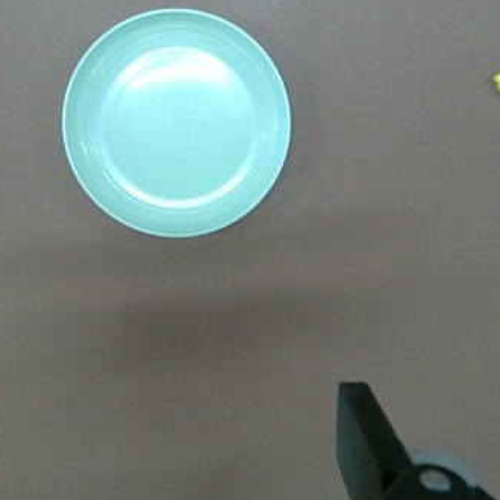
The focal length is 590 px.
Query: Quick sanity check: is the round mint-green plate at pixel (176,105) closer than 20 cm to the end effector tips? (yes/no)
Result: no
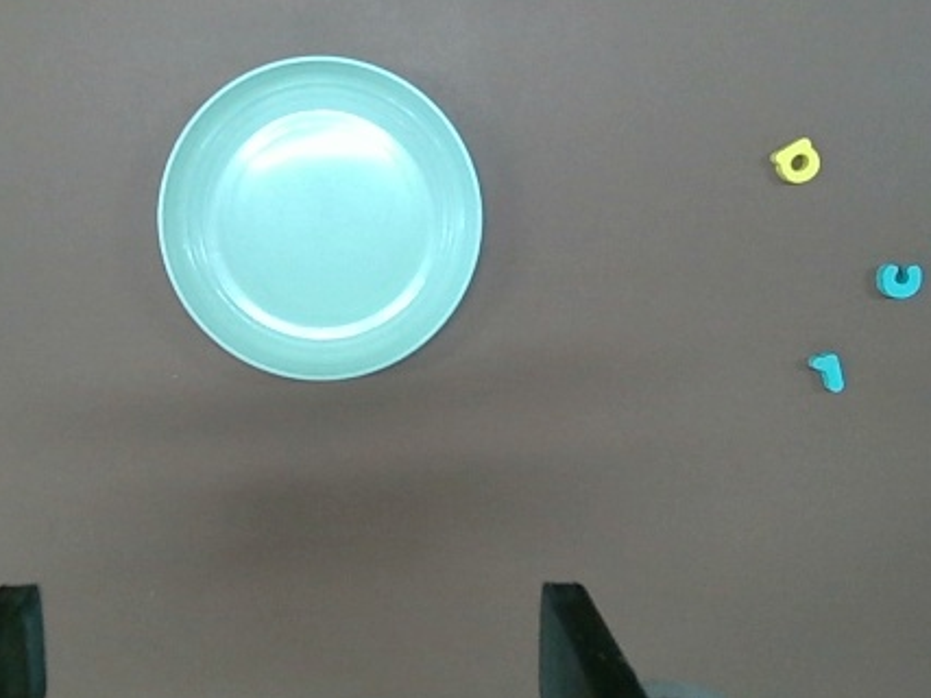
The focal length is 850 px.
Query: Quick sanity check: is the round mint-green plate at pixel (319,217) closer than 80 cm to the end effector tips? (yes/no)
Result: yes
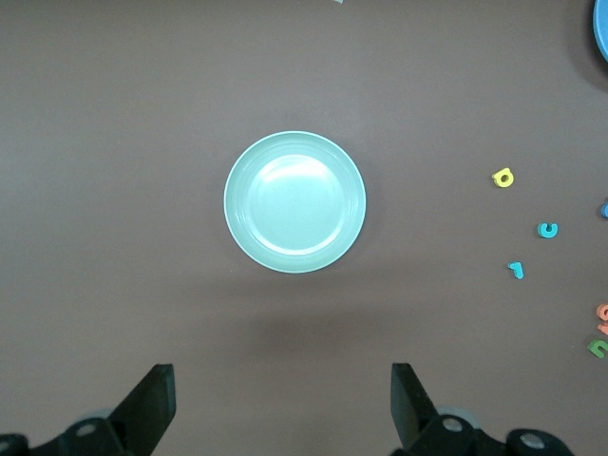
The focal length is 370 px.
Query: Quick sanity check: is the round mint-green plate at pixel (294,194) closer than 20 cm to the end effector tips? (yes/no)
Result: no
